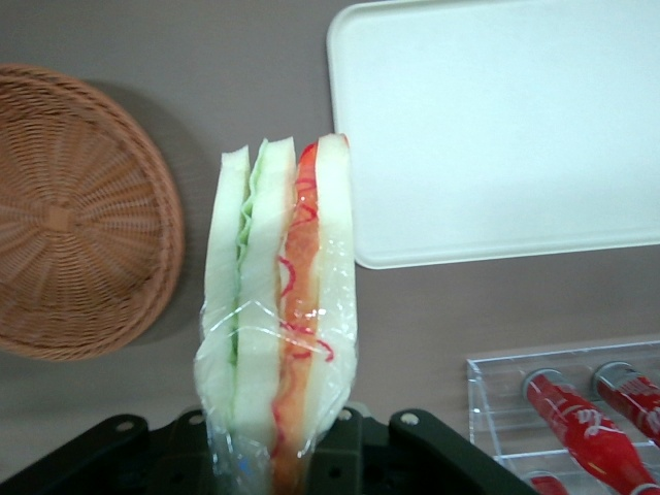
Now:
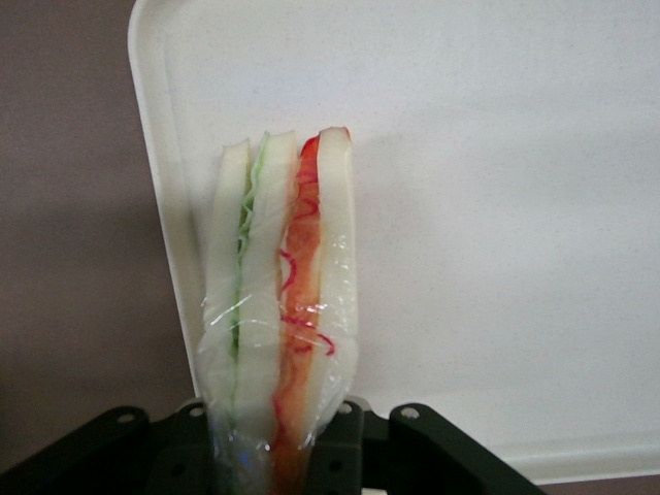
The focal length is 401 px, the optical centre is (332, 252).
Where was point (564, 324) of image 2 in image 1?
[524, 173]
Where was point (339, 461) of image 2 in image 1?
on the gripper
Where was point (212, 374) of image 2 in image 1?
moved
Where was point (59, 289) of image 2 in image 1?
hidden
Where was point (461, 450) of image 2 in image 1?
on the gripper
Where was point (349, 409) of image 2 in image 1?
on the gripper
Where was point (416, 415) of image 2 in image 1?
on the gripper
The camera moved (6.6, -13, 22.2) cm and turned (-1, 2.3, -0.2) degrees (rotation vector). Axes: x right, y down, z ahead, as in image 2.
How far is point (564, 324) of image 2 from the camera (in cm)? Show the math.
Match in image 1: (524, 173)
Lens distortion: small
Without the rotation = (524, 173) rotated by (1, -2.3, 0.2) degrees = (505, 168)
Parallax in y = 168 - 324 = -156 px
Pixels from centre = 168 - 252 = -84 px
Depth = (focal length * move down - pixels from centre * move ahead) / parallax = (401 * (-13) - (-84) * 22.2) / (-156) = (-5213 - (-1864.8)) / (-156) = -3348.2 / (-156) = 21.5 cm
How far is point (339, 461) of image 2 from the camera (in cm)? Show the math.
Match in image 1: it moves with the camera, so can't triangulate
Depth by eye: about 8.8 cm
